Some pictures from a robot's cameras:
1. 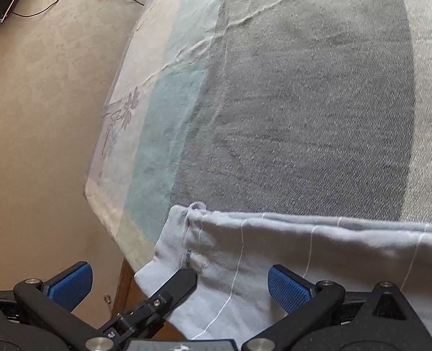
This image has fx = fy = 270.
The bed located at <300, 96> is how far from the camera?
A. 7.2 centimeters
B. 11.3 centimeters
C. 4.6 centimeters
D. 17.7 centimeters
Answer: D. 17.7 centimeters
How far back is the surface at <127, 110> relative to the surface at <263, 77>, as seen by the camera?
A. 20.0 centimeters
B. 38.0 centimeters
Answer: B. 38.0 centimeters
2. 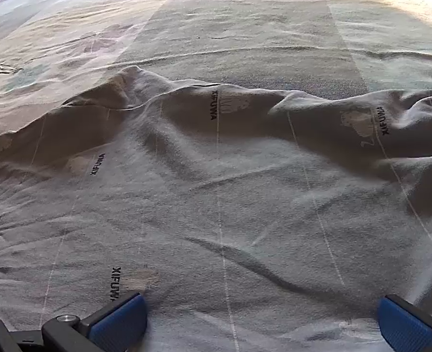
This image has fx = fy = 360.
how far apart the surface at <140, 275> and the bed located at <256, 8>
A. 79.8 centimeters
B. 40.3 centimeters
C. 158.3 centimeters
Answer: B. 40.3 centimeters
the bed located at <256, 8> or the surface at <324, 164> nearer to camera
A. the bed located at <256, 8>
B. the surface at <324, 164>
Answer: B. the surface at <324, 164>
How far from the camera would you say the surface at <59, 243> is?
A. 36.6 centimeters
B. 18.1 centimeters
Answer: B. 18.1 centimeters
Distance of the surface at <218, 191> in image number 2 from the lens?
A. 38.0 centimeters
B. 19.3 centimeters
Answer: B. 19.3 centimeters
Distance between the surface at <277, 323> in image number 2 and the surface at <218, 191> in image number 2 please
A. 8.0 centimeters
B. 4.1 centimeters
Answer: A. 8.0 centimeters
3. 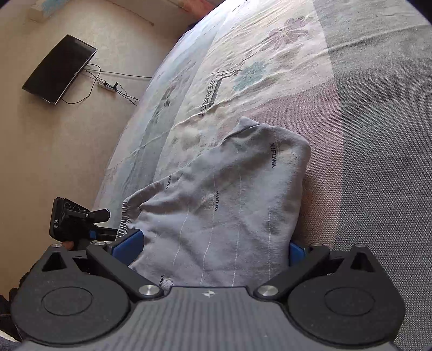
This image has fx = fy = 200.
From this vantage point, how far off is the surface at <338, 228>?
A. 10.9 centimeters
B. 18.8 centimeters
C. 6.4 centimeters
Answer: A. 10.9 centimeters
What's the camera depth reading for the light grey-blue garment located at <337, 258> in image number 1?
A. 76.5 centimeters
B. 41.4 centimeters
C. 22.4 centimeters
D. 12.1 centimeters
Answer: D. 12.1 centimeters
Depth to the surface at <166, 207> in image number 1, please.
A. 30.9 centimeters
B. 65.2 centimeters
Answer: A. 30.9 centimeters
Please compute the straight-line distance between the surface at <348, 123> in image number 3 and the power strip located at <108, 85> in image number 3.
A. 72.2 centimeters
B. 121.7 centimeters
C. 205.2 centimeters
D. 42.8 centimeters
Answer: C. 205.2 centimeters
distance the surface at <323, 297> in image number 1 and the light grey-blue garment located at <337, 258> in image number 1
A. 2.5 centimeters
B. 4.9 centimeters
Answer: B. 4.9 centimeters
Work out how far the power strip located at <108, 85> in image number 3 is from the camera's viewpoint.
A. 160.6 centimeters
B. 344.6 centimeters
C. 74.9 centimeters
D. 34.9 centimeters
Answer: A. 160.6 centimeters
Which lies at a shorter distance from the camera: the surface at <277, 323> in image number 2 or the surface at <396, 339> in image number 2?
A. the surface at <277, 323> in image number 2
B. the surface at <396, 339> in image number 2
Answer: B. the surface at <396, 339> in image number 2
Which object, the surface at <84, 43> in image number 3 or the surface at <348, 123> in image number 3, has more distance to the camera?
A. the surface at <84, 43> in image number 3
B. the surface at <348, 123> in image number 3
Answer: A. the surface at <84, 43> in image number 3
